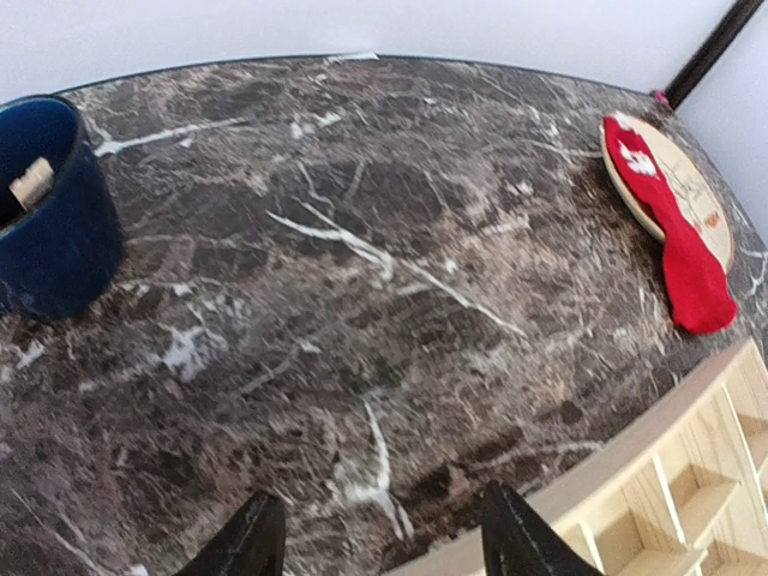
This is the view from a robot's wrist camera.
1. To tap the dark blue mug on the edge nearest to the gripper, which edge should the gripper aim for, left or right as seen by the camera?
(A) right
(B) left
(A)
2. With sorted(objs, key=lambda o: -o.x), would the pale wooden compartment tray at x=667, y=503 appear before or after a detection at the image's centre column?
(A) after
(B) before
(B)
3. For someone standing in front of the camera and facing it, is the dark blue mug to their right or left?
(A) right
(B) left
(A)
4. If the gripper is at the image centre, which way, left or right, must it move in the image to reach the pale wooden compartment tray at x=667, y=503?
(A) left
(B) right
(B)
